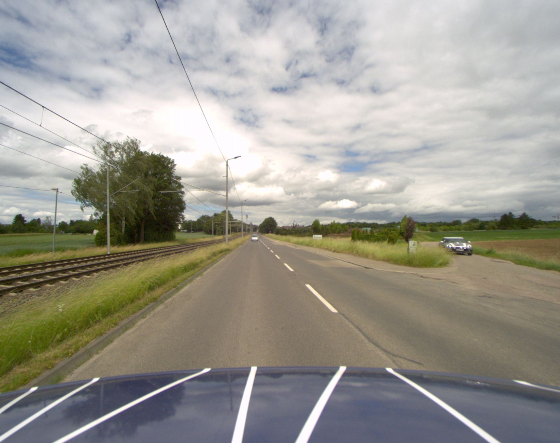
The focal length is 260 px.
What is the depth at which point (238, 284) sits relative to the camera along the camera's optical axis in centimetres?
880

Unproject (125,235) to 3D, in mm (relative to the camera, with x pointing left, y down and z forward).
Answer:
(24685, 2287, 39466)

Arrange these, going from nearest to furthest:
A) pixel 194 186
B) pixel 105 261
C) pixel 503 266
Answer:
1. pixel 503 266
2. pixel 105 261
3. pixel 194 186

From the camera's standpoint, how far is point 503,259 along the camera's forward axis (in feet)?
61.2

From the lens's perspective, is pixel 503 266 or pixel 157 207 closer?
pixel 503 266

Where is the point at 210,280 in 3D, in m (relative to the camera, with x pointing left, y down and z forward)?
(2.63, 2.19, 9.49)

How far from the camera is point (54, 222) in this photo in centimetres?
1952

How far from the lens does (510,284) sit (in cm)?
945

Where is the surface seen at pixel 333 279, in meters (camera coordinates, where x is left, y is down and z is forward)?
(-1.88, 2.12, 9.72)

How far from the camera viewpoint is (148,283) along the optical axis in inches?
249

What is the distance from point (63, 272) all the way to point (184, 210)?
127 feet

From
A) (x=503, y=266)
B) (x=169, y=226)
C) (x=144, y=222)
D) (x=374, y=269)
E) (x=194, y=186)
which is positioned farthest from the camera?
(x=169, y=226)

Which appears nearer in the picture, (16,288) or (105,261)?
(16,288)

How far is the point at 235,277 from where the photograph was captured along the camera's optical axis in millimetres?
9918

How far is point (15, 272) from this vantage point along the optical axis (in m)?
11.5

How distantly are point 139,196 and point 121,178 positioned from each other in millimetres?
3651

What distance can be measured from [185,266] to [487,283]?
10.4m

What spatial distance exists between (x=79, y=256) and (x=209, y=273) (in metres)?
14.9

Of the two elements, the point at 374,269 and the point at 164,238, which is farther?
the point at 164,238

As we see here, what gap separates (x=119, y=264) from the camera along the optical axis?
1514 cm

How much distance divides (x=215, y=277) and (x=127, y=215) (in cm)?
3249

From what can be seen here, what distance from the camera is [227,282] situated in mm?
9134

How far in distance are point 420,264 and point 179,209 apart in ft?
138
